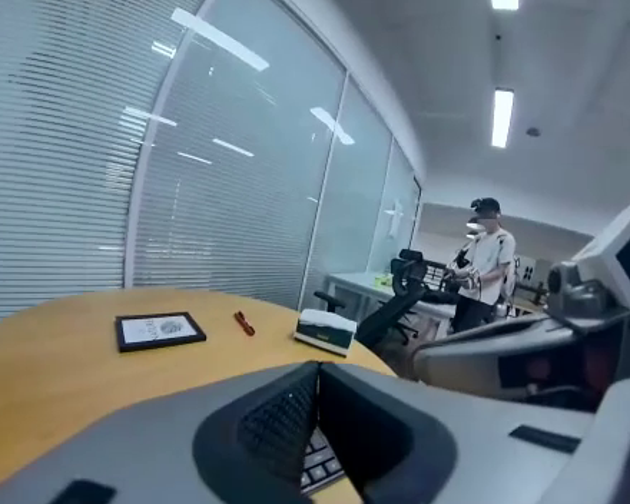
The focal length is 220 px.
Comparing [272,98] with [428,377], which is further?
[272,98]

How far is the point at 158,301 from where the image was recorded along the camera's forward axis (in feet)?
1.888

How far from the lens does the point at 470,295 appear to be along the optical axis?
1.452 m

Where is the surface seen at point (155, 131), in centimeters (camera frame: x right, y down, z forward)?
(-57.1, -44.2, 61.8)

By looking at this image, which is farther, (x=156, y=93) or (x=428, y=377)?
(x=156, y=93)

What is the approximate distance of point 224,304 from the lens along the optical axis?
27.82 inches

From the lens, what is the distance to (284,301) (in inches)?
54.56

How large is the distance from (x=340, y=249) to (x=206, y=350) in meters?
1.452

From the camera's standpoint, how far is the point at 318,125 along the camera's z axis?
126.7 cm

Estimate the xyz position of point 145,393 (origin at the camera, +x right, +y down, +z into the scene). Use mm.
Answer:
(-274, 226, 255)

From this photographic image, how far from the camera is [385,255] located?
2756 millimetres

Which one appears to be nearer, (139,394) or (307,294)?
(139,394)

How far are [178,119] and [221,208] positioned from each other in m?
0.406

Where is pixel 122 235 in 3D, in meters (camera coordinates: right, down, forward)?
(-0.681, -0.064, 0.616)

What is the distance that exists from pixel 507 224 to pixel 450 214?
100.4cm

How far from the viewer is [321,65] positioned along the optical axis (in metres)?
1.143

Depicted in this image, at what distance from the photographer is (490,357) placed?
9.3 centimetres

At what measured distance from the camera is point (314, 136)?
125.8 centimetres

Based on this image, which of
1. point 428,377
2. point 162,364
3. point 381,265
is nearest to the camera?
point 428,377

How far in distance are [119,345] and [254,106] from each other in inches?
41.55

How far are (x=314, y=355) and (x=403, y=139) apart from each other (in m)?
2.722

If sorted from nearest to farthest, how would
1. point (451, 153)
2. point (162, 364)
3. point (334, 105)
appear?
point (162, 364) < point (334, 105) < point (451, 153)

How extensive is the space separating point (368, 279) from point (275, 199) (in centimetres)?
107.6
